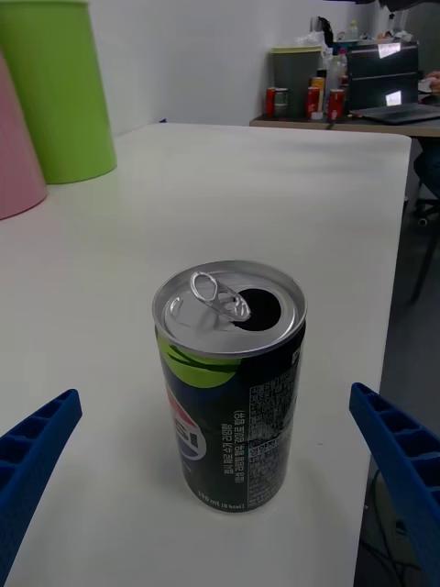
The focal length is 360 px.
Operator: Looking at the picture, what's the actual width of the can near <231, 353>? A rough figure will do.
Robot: 5 centimetres
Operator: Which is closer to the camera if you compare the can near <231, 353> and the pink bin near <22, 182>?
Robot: the can
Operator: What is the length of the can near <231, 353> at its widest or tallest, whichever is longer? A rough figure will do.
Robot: 11 centimetres
